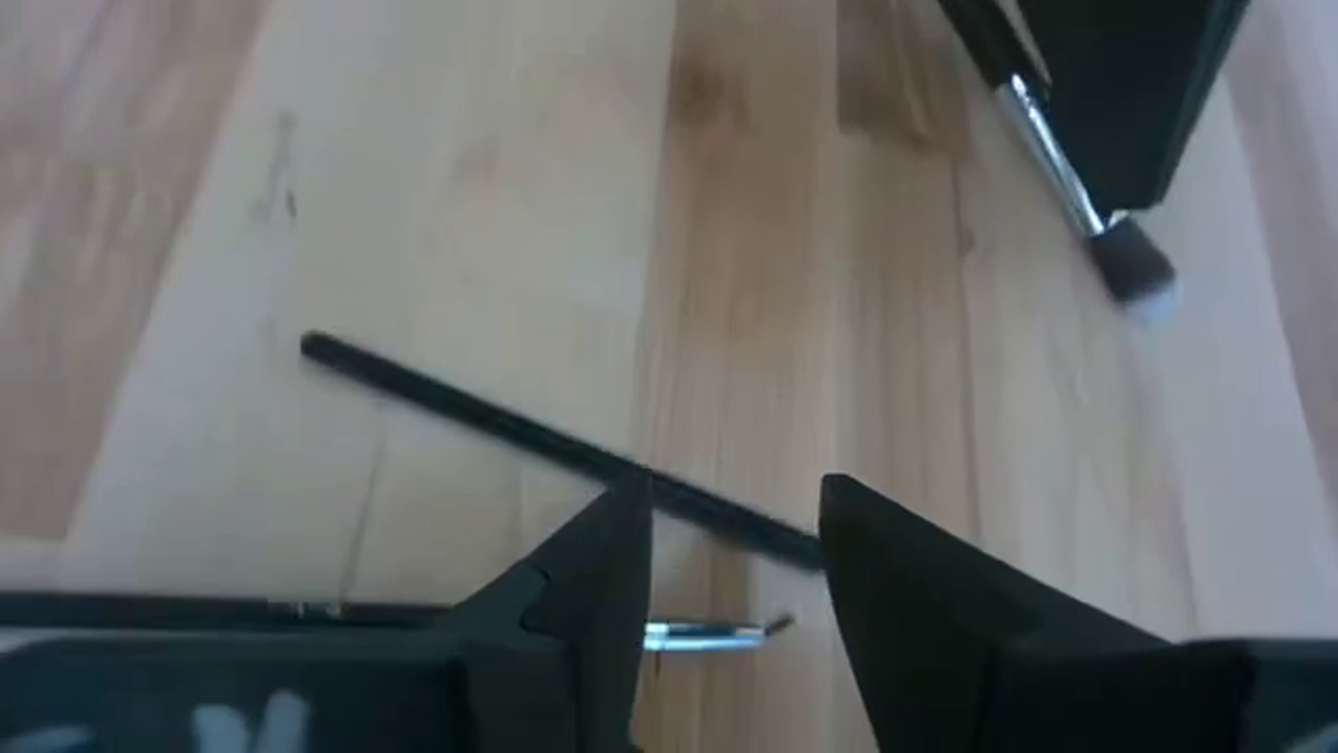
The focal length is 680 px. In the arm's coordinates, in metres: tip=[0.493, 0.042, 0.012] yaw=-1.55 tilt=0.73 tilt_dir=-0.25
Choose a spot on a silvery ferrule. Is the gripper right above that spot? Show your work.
Silvery ferrule: at (699, 636)
Going straight down, the gripper lands at: (701, 511)
Offset right in the picture ≈ 0.000 m
Offset up in the picture ≈ -0.022 m
Picture right, in the arm's axes = (cos(yaw), sin(yaw)) = (cos(-1.55), sin(-1.55)) = (0.021, -1.000)
Picture up, in the arm's axes = (-sin(yaw), cos(yaw)) = (1.000, 0.021)
Move = offset right × picture right + offset up × picture up = 0.000 × (0.021, -1.000) + (-0.022) × (1.000, 0.021) = (-0.022, 0.000) m
New position = tip + move = (0.493, 0.042) + (-0.022, 0.000) = (0.471, 0.042) m
Length of the move = √((-0.022)² + 0.000²) = 0.022 m
Lined up (within 0.02 m)? 0.022 ≥ 0.02, so no
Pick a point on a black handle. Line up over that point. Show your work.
Black handle: at (502, 429)
Going straight down, the gripper lands at: (701, 511)
Offset right in the picture ≈ -0.038 m
Offset up in the picture ≈ 0.014 m
Picture right, in the arm's axes = (cos(yaw), sin(yaw)) = (cos(-1.55), sin(-1.55)) = (0.021, -1.000)
Picture up, in the arm's axes = (-sin(yaw), cos(yaw)) = (1.000, 0.021)
Move = offset right × picture right + offset up × picture up = -0.038 × (0.021, -1.000) + 0.014 × (1.000, 0.021) = (0.013, 0.038) m
New position = tip + move = (0.493, 0.042) + (0.013, 0.038) = (0.506, 0.080) m
Length of the move = √(0.013² + 0.038²) = 0.040 m
Lined up already (within 0.02 m)? 0.040 ≥ 0.02, so no
